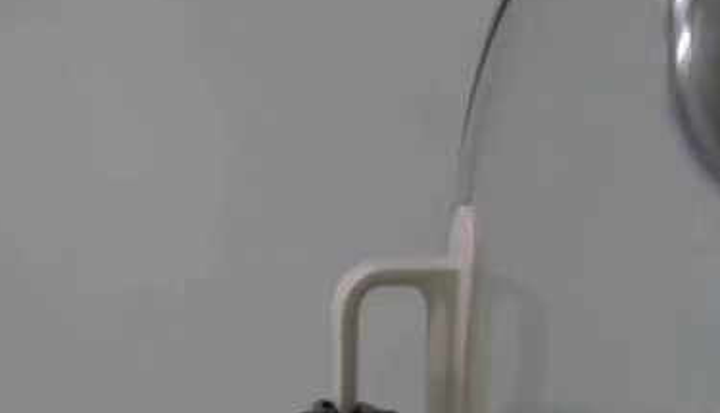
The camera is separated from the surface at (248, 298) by 56.8cm.
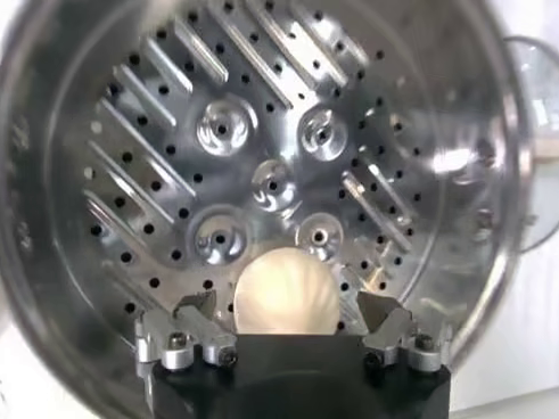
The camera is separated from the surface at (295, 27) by 25.6cm.
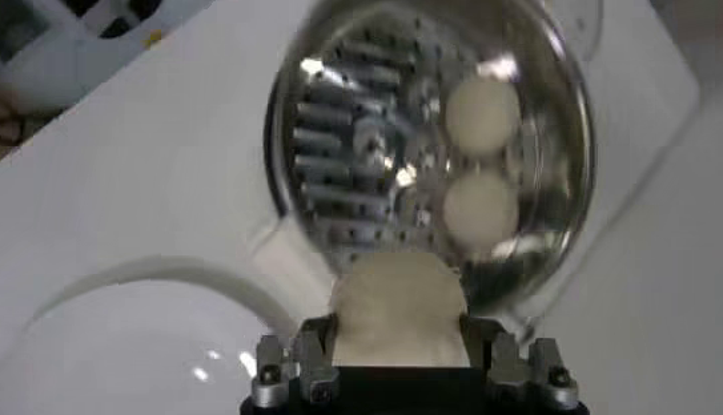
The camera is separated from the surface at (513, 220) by 39.6cm.
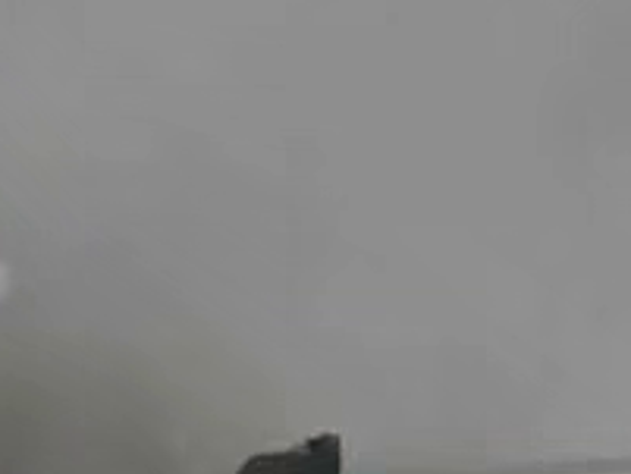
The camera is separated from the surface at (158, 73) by 76.8cm.
